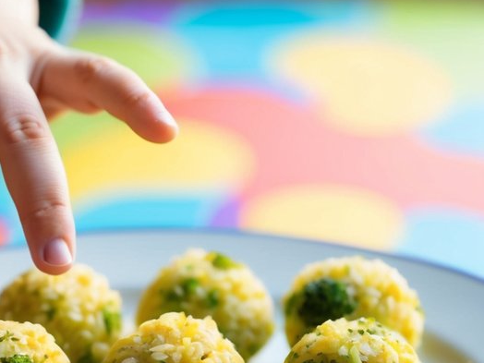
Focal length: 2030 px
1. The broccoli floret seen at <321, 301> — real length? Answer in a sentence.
Judging from the image, the broccoli floret seen at <321, 301> is about 18 millimetres long.
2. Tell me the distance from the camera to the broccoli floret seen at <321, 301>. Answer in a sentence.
The broccoli floret seen at <321, 301> sits 549 millimetres from the camera.
